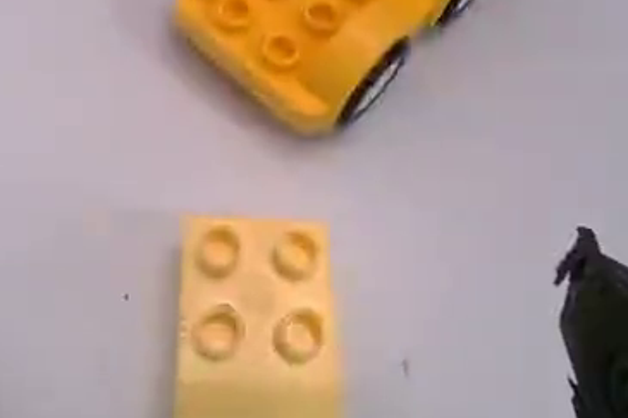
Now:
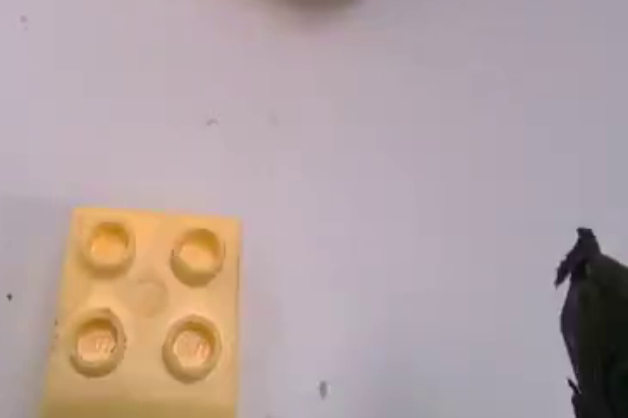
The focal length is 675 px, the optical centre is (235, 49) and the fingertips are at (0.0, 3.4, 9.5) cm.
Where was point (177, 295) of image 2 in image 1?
[282, 290]
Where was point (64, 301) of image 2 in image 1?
[187, 299]
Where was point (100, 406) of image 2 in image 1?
[226, 387]
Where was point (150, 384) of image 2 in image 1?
[267, 367]
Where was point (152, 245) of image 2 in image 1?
[256, 247]
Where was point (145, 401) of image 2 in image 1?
[264, 382]
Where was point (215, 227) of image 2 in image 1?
[308, 231]
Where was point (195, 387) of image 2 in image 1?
[306, 368]
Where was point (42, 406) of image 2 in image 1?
[175, 389]
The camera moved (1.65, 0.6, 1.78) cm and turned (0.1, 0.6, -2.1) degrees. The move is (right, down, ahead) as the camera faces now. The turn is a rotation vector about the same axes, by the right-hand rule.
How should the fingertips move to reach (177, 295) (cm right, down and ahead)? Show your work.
In image 1: (282, 290)
Lens distortion: small
Without the rotation = (282, 290) rotated by (-0.1, -0.6, 2.1) degrees = (266, 293)
Shift in x = 266 - 177 = 89 px
Pixels from centre = 266 - 235 = 31 px
Depth = (focal length * move right - pixels from centre * move ahead) / shift = (675 * 1.65 - 31 * 1.78) / 89 = (1113.75 - 55.18) / 89 = 1058.57 / 89 = 11.9 cm
Right of the camera = (x - centre x) * depth / focal length = (177 - 235) * 11.9 / 675 = -1.0 cm
Down from the camera = (y - centre y) * depth / focal length = (295 - 49) * 11.9 / 675 = 4.3 cm
From the fingertips = (right, down, depth) - fingertips = (-1.0, 4.3, 11.9) - (0.0, 3.4, 9.5) = (-1.0, 0.9, 2.4) cm
Would closing now pinch that exact spot? no
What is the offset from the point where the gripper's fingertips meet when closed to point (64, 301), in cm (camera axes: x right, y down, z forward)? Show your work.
In image 1: (187, 299)
Lens distortion: small
Without the rotation = (187, 299) rotated by (-0.1, -0.6, 2.1) degrees = (171, 298)
Shift in x = 171 - 64 = 107 px
Pixels from centre = 171 - 235 = -64 px
Depth = (focal length * move right - pixels from centre * move ahead) / shift = (675 * 1.65 - (-64) * 1.78) / 107 = (1113.75 - (-113.92)) / 107 = 1227.67 / 107 = 11.5 cm
Right of the camera = (x - centre x) * depth / focal length = (64 - 235) * 11.5 / 675 = -2.9 cm
Down from the camera = (y - centre y) * depth / focal length = (301 - 49) * 11.5 / 675 = 4.3 cm
From the fingertips = (right, down, depth) - fingertips = (-2.9, 4.3, 11.5) - (0.0, 3.4, 9.5) = (-2.9, 0.9, 2.0) cm
Would closing now pinch that exact spot? maybe
